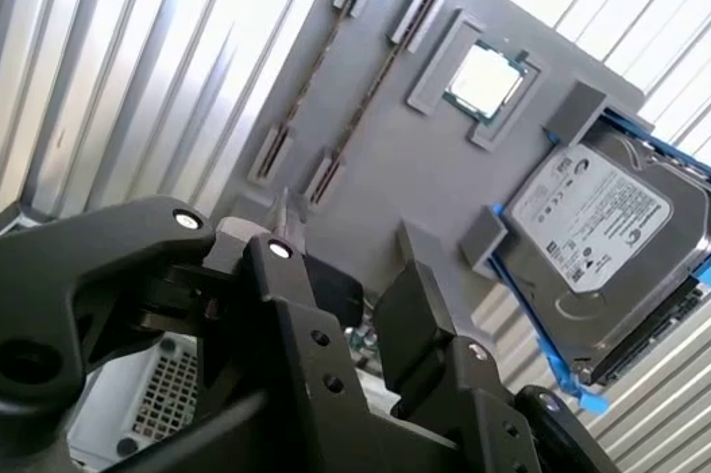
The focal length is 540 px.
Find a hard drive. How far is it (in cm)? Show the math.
Pixel: (615, 223)
Edge pixels: (538, 321), (685, 164)
Size in pixels = sqrt((685 - 538)**2 + (321 - 164)**2) = 215 px
Physical size ~ 10.0 cm
Depth = focal length * physical size / size in pixels = 540 * 10.0 / 215 = 25.1 cm
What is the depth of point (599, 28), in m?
0.313
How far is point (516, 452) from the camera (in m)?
0.089
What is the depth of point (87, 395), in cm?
27.6
